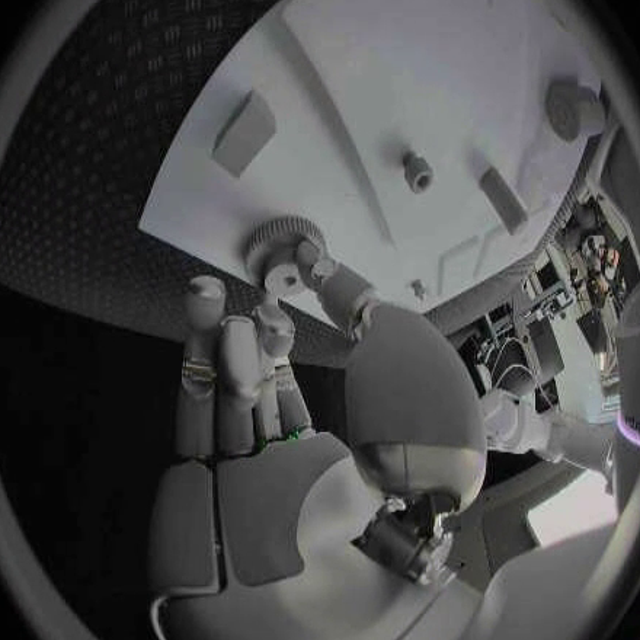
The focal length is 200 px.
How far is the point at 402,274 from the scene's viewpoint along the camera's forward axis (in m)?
0.21

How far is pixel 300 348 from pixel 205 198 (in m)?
0.28

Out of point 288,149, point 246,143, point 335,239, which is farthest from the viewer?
point 335,239

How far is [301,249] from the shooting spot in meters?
0.11

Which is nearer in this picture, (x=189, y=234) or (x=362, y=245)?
(x=189, y=234)

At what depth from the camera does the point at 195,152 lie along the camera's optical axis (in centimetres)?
6.6

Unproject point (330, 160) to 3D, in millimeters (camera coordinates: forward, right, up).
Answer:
(90, 6, 66)

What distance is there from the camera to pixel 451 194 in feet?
0.34

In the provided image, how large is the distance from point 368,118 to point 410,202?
2.24 inches

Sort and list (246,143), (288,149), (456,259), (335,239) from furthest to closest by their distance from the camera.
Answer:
(456,259) > (335,239) > (288,149) > (246,143)

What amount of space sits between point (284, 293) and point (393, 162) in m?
0.10

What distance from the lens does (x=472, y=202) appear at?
125 millimetres

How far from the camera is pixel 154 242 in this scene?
99mm

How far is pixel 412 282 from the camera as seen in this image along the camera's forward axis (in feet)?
0.76

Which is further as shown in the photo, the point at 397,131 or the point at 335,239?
the point at 335,239

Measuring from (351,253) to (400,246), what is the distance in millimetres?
41

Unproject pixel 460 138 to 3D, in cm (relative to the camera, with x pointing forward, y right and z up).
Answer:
(7.2, 7.5, 7.7)

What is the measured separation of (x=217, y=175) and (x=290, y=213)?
0.05 meters

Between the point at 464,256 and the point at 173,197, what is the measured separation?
271 millimetres

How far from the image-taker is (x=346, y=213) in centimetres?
12.2

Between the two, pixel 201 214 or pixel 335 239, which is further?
pixel 335 239

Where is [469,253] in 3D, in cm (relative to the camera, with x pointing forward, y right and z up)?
(19.0, 17.6, 6.3)

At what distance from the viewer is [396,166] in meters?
0.09
